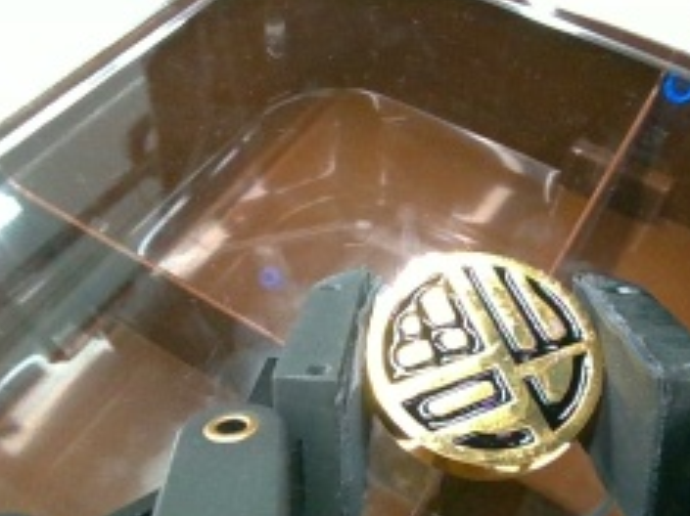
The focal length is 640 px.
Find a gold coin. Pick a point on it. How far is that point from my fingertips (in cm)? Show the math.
Where the fingertips would meet: pixel (471, 332), depth ≈ 11.4 cm
Gold coin: pixel (480, 373), depth ≈ 8.9 cm
Forward = object depth − fingertip depth = 8.9 − 11.4 = -2.5 cm
Right of the fingertips ≈ -0.1 cm
Down from the fingertips ≈ 0.4 cm
Straight-line distance = √(forward² + right² + down²) = √((-2.5)² + (-0.1)² + 0.4²) = 2.5 cm
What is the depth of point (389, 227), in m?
0.209
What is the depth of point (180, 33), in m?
0.184
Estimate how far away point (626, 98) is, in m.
0.191
